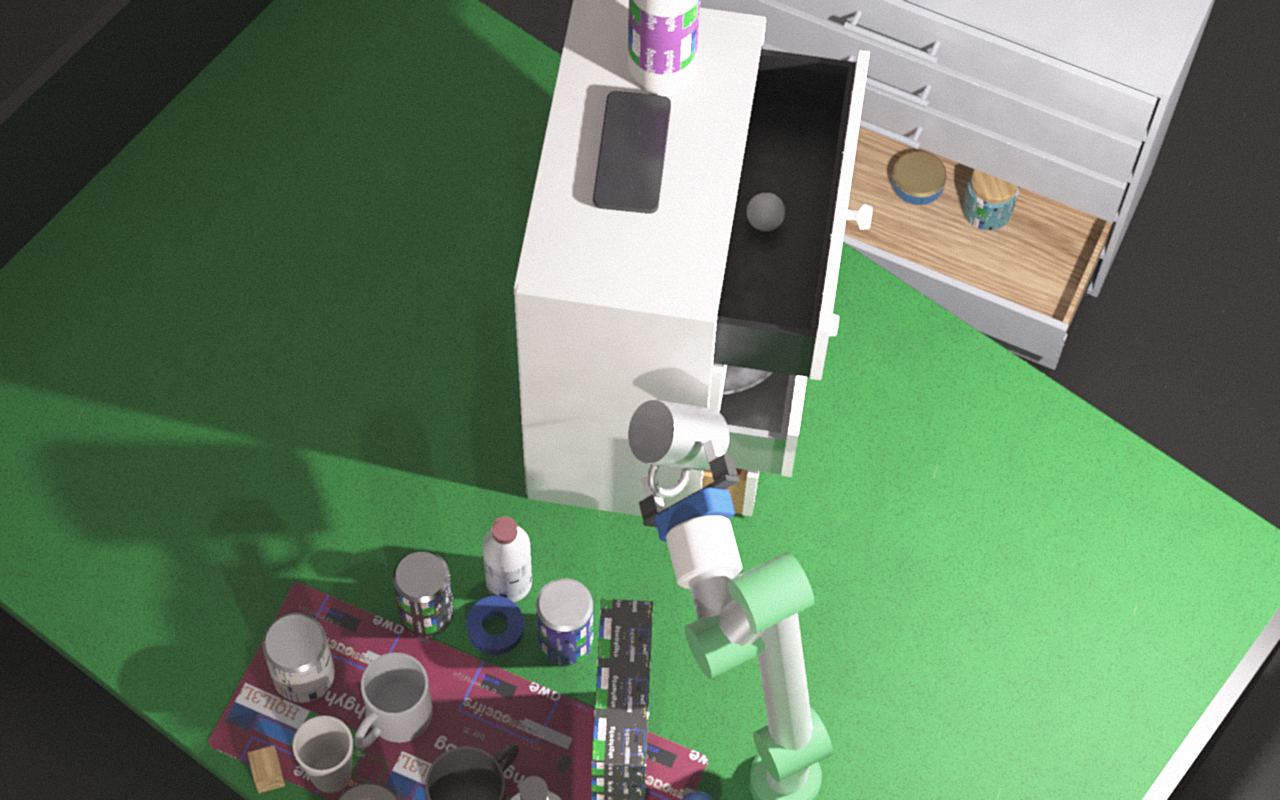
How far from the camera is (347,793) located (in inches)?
114.91

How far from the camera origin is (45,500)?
3215mm

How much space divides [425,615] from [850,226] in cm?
131.2

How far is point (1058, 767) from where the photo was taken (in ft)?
10.114

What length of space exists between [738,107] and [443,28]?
31.28 inches

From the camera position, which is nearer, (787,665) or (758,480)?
(787,665)

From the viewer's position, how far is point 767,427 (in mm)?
3114

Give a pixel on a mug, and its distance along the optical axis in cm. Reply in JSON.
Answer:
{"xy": [394, 700], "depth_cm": 310.0}

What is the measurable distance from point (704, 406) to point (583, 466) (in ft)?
0.823

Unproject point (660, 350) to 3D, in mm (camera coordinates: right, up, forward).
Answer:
(22, 53, 2814)

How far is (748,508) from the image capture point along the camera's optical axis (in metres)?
3.187

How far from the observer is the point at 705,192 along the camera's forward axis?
280.7 cm

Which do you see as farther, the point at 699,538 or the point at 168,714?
the point at 168,714

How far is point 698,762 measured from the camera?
121.11 inches

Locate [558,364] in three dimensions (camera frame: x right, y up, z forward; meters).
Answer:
(-0.090, 0.039, 2.883)

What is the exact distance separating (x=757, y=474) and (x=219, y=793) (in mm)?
1157

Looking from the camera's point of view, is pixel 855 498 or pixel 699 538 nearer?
pixel 699 538

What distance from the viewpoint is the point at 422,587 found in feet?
9.966

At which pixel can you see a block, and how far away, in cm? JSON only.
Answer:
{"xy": [266, 769], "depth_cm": 301.6}
